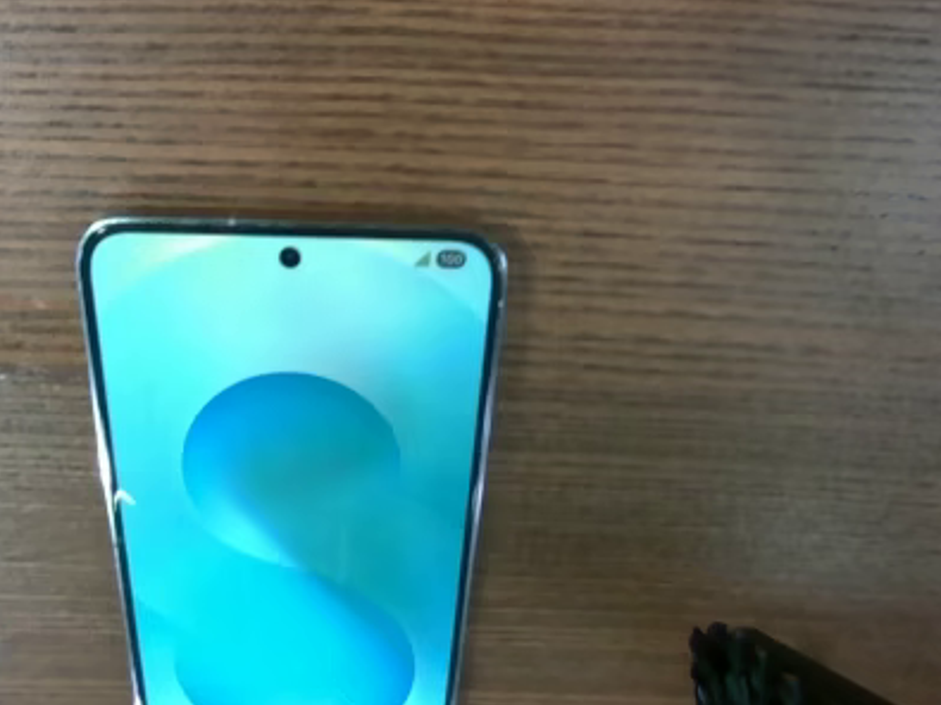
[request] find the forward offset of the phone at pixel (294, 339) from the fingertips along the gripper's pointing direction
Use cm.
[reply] That'd be 5.2 centimetres.
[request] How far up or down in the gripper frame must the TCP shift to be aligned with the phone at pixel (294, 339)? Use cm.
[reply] Move the gripper 2.1 centimetres up.
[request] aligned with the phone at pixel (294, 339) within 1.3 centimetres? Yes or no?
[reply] no
